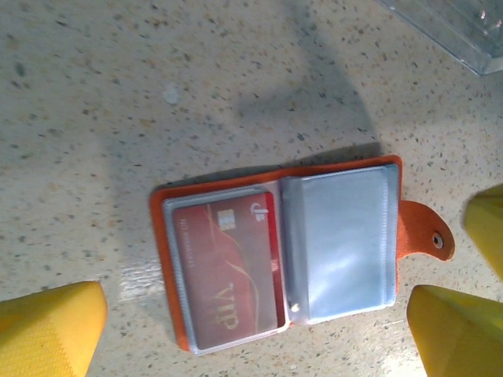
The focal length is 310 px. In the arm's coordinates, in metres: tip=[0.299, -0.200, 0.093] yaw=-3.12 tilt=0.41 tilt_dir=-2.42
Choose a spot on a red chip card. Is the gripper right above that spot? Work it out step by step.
Red chip card: at (225, 237)
Spot straight below the gripper: (213, 226)
Error right in the image ~ 0.006 m
Error up in the image ~ -0.007 m
Image right, in the arm's axes = (cos(yaw), sin(yaw)) = (cos(-3.12), sin(-3.12)) = (-1.000, -0.022)
Image up, in the arm's axes = (-sin(yaw), cos(yaw)) = (0.022, -1.000)
Move = error right * image right + error up * image up = 0.006 * (-1.000, -0.022) + (-0.007) * (0.022, -1.000) = (-0.006, 0.007) m
Goal = tip + move = (0.299, -0.200) + (-0.006, 0.007) = (0.293, -0.193) m
Length of the move = sqrt((-0.006)**2 + 0.007**2) = 0.009 m
Lined up (within 0.02 m)? 0.009 < 0.02, so yes
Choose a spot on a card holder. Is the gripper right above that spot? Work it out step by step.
Card holder: at (269, 251)
Spot straight below the gripper: (213, 226)
Error right in the image ~ 0.031 m
Error up in the image ~ -0.019 m
Image right, in the arm's axes = (cos(yaw), sin(yaw)) = (cos(-3.12), sin(-3.12)) = (-1.000, -0.022)
Image up, in the arm's axes = (-sin(yaw), cos(yaw)) = (0.022, -1.000)
Move = error right * image right + error up * image up = 0.031 * (-1.000, -0.022) + (-0.019) * (0.022, -1.000) = (-0.031, 0.018) m
Goal = tip + move = (0.299, -0.200) + (-0.031, 0.018) = (0.268, -0.182) m
Length of the move = sqrt((-0.031)**2 + 0.018**2) = 0.036 m
Lined up (within 0.02 m)? 0.036 >= 0.02, so no
